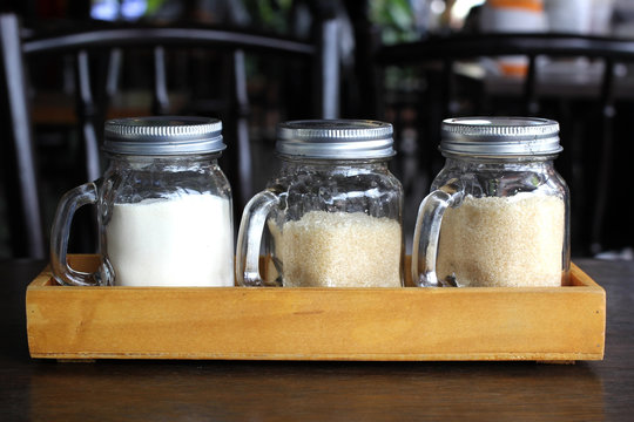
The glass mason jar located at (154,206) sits 74 cm from the camera.
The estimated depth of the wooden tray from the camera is 70 cm.
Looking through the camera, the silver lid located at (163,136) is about 73 cm away.
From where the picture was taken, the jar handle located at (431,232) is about 73 cm away.
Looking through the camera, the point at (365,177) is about 77 cm away.
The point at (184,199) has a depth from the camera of 75 cm.
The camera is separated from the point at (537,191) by 76 cm.
